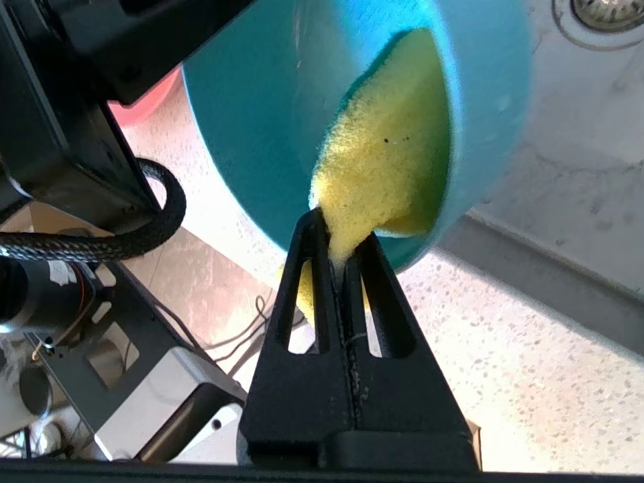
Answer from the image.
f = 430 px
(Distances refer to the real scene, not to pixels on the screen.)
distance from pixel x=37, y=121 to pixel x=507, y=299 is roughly 30.5 cm
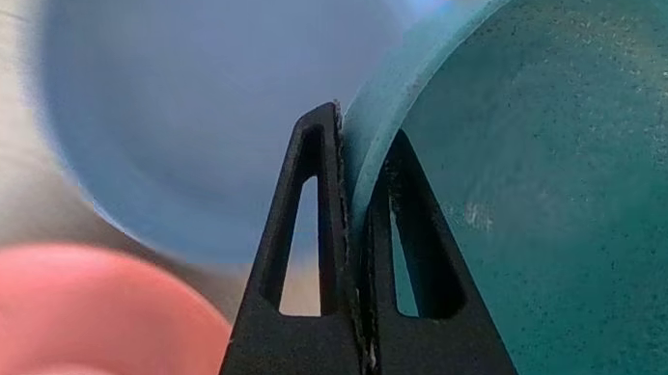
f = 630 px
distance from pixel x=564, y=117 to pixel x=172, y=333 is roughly 20.4 cm
